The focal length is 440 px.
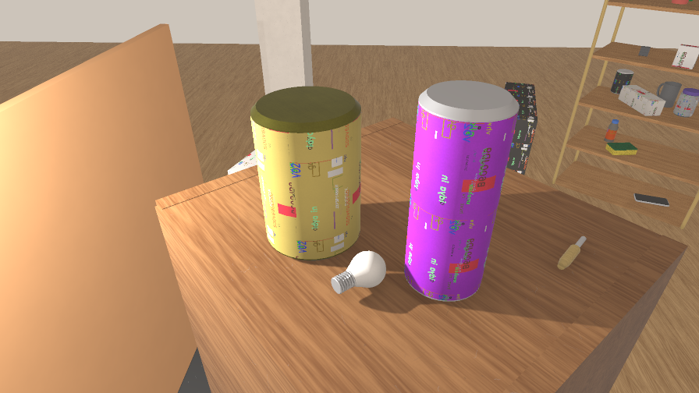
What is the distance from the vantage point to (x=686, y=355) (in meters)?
1.45

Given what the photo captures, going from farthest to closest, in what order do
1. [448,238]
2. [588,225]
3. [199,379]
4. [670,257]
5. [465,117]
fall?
[199,379] → [588,225] → [670,257] → [448,238] → [465,117]

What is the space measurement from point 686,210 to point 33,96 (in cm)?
258.0

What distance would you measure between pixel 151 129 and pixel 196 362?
1.686 feet

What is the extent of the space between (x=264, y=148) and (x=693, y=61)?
2.16 m

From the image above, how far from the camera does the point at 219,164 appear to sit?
2.58 metres

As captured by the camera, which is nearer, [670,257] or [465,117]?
[465,117]

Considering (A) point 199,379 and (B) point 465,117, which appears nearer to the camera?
(B) point 465,117

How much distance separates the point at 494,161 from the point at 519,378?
0.394 ft

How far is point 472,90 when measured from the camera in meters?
0.24

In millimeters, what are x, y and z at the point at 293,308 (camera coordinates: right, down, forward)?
(-36, 73, 285)

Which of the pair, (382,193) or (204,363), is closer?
(382,193)

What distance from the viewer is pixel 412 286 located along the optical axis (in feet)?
0.96

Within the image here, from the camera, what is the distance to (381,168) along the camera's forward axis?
0.44 m

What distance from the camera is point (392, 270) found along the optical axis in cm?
31.4

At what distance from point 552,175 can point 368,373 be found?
2476 millimetres

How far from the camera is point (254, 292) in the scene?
0.30 metres

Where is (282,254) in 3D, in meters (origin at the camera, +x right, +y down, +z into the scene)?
(-0.050, 0.044, 0.329)

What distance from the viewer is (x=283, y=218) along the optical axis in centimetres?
30.2

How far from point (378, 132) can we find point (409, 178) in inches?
4.22

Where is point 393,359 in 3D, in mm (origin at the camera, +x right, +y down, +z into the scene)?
(25, 94, 251)

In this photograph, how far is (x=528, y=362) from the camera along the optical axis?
0.819ft

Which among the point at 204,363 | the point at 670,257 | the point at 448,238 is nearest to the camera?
the point at 448,238
